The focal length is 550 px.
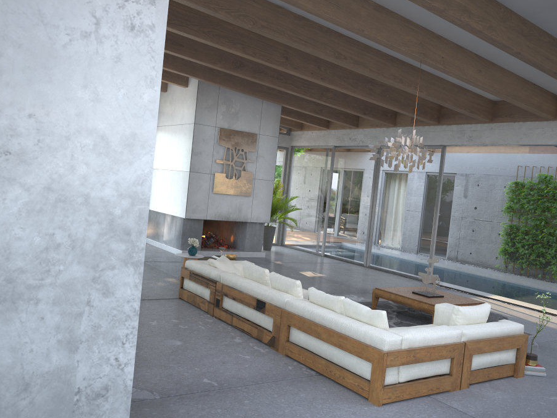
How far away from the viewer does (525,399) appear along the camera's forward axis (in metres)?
4.66

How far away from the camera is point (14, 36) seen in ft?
5.85

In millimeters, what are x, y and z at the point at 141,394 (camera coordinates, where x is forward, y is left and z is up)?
(3979, 984, -1338)

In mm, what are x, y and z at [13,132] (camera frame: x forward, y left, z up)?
(1809, 864, 251)

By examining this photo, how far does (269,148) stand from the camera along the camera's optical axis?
39.5 ft

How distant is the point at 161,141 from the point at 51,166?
10.7 metres

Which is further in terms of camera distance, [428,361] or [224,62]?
[224,62]

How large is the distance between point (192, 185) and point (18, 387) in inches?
366

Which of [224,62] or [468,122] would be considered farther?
[468,122]

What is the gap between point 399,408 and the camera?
13.7 ft

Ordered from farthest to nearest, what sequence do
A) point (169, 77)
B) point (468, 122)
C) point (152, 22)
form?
point (169, 77)
point (468, 122)
point (152, 22)

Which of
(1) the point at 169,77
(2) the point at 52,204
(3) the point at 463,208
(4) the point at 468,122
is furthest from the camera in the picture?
(3) the point at 463,208

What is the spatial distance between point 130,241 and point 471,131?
914cm

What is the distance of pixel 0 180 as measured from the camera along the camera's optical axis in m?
1.80

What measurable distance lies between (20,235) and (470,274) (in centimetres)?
1281

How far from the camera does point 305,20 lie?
7.26m

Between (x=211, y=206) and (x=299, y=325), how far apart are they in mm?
6603

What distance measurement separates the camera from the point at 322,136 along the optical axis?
45.0 ft

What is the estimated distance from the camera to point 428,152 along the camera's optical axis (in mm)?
11071

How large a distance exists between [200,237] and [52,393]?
952 centimetres

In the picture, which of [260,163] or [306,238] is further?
[306,238]

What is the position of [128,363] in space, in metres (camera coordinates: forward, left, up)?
(2.10, 0.57, -0.59)

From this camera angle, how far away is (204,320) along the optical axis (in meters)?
6.24
